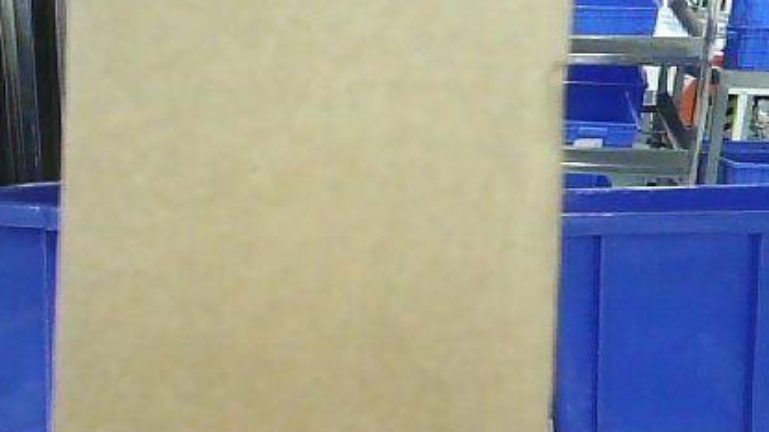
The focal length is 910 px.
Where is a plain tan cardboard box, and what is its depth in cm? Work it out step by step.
Position in the image: (317, 54)
Opposite edges: (63, 269), (554, 290)
Span in the image = √((554 - 63)² + (290 - 269)²) = 491 px
Physical span ≈ 4.6 cm
Depth = focal length × physical span / span in the image = 910 × 4.6 / 491 = 8.5 cm
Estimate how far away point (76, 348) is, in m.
0.087
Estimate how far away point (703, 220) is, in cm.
61.4
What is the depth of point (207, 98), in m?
0.084
